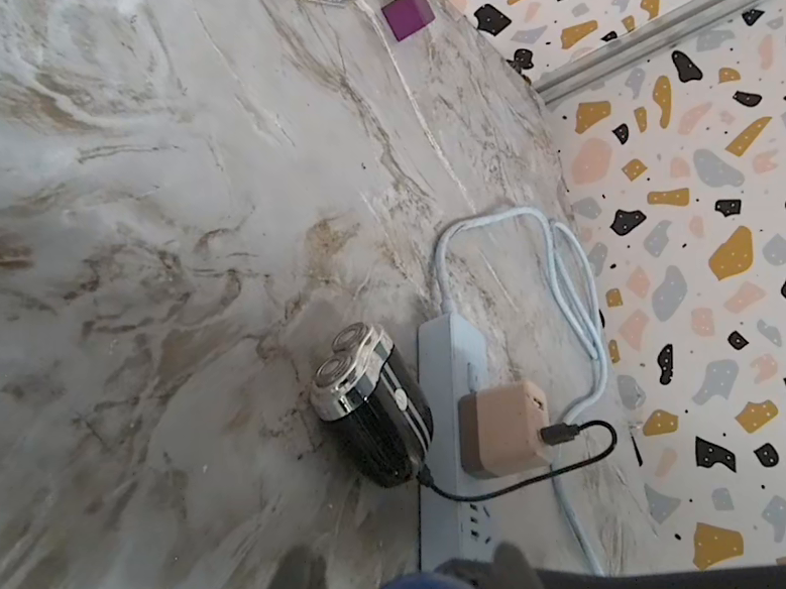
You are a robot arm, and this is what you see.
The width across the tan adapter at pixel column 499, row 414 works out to 5cm.
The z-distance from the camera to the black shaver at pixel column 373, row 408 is 32cm.
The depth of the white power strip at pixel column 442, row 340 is 42cm.
